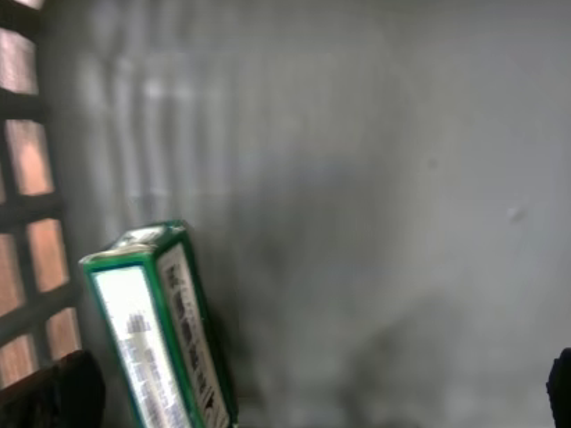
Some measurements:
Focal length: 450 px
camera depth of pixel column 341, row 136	18.6 centimeters
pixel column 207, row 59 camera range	18.6 centimeters
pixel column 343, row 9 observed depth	17.9 centimeters
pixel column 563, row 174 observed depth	18.1 centimeters
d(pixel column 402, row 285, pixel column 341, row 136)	6.9 centimeters
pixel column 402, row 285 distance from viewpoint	19.3 centimeters
